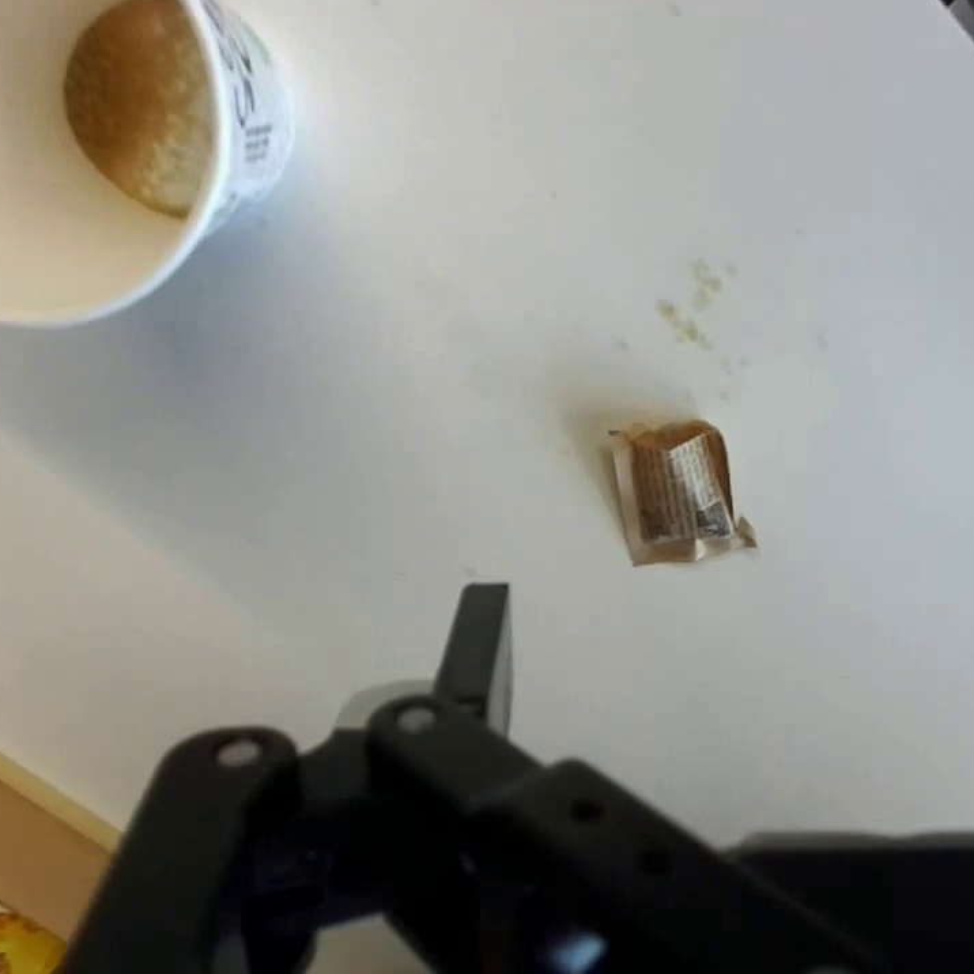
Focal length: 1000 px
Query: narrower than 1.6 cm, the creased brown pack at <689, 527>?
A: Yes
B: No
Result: B
